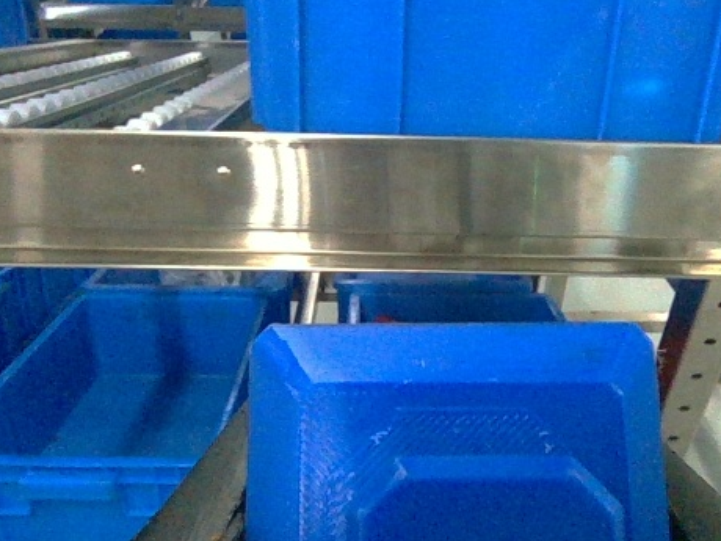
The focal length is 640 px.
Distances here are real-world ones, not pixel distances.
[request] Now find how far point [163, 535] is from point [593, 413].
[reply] 0.045m
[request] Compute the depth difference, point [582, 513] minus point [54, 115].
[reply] -0.672m
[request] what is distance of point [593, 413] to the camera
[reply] 0.063m
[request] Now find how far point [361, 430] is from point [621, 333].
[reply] 0.031m
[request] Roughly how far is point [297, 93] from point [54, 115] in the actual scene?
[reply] 0.446m
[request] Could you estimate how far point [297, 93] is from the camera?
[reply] 0.416m
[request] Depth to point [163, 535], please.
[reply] 0.065m
